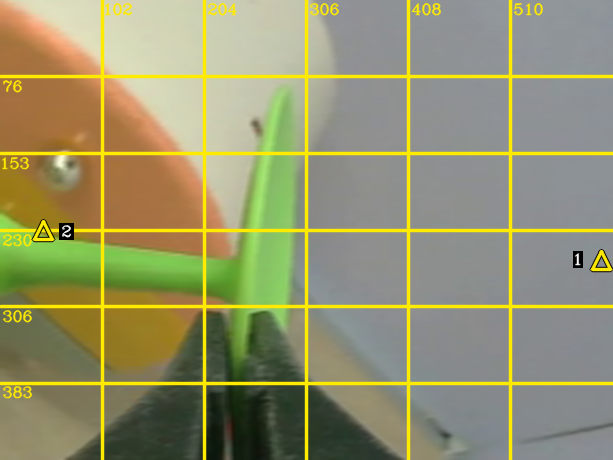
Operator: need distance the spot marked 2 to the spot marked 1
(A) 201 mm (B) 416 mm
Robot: (B) 416 mm
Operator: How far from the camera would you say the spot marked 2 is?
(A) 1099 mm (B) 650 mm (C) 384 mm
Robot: (C) 384 mm
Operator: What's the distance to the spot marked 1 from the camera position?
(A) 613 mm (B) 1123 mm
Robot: (A) 613 mm
